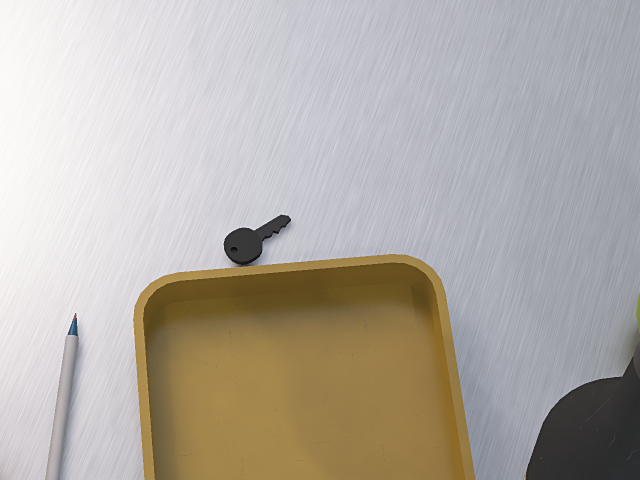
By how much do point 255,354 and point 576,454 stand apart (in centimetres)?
28.3

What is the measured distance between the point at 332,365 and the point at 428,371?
0.167 feet

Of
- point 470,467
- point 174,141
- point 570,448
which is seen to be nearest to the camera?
point 570,448

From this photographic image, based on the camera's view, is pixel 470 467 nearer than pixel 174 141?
Yes

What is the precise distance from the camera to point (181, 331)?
98.7cm

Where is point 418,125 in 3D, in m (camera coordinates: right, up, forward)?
(0.056, 0.065, 1.056)

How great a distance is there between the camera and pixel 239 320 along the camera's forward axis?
3.251ft

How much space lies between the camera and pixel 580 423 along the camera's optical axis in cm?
73.5

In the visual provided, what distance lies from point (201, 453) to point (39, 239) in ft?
0.513

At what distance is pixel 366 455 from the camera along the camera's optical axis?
956 mm

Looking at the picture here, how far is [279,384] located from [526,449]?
0.438 ft

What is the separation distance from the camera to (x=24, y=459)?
95.3 centimetres

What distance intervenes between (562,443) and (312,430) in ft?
0.789

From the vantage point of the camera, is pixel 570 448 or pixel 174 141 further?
pixel 174 141

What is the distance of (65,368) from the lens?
38.20 inches

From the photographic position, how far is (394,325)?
0.992 metres

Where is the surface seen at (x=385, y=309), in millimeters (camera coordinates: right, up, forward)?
(35, -37, 996)

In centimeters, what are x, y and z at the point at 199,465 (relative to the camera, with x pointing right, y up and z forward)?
(-6.2, -11.6, 95.1)

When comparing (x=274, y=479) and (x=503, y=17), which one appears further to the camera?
(x=503, y=17)

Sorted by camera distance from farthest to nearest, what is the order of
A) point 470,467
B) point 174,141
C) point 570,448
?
point 174,141 → point 470,467 → point 570,448

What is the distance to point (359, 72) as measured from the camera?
1072mm

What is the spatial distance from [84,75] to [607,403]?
0.454 meters

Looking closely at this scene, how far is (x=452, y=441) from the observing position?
0.960 metres
